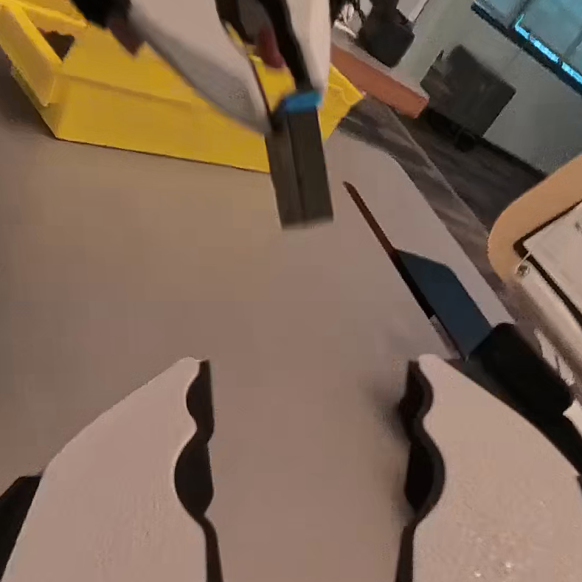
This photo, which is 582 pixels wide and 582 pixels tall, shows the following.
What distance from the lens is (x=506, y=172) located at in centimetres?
523.1

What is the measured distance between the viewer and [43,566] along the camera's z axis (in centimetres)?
7.2

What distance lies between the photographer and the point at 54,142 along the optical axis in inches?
18.21

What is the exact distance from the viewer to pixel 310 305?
1.570 feet

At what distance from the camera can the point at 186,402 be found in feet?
0.358

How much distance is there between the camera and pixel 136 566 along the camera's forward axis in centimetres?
7.2
